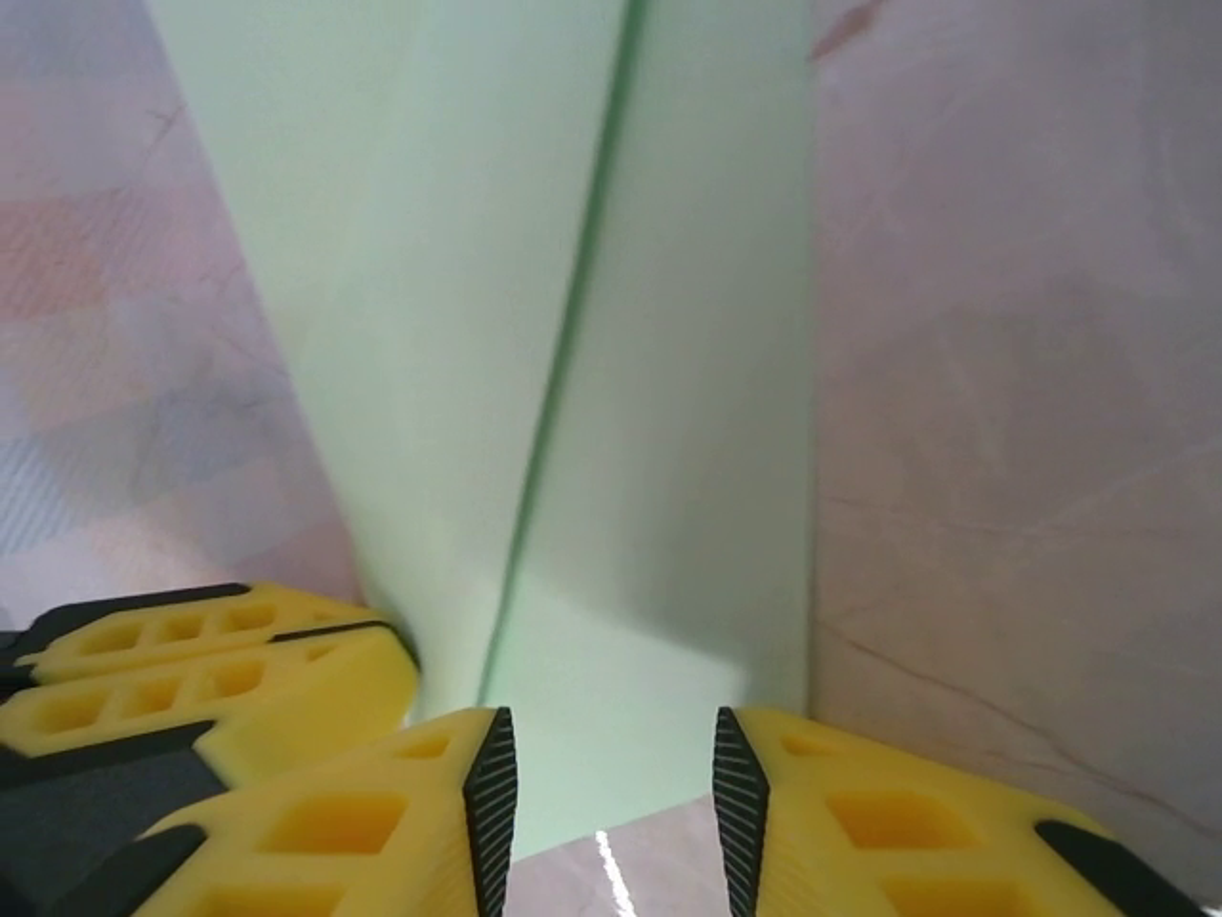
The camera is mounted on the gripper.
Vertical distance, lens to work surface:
67 millimetres.
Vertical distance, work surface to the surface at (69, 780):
58 millimetres.
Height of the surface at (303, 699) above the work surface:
27 millimetres.
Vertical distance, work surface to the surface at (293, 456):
0 millimetres.
